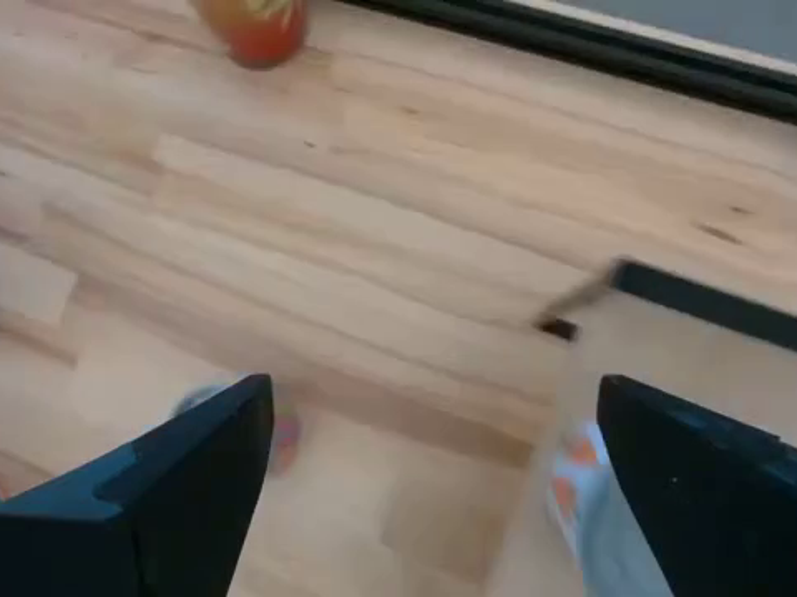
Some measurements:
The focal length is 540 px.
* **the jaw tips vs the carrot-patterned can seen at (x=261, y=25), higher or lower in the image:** lower
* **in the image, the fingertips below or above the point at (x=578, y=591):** above
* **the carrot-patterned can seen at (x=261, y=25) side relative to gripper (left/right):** left
